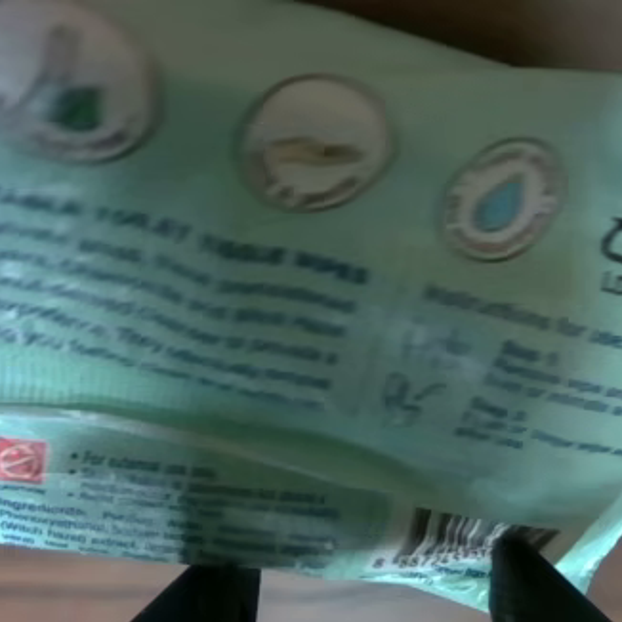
tool-frame move to the teal packet: 11 mm to the left, 49 mm up, 11 mm back
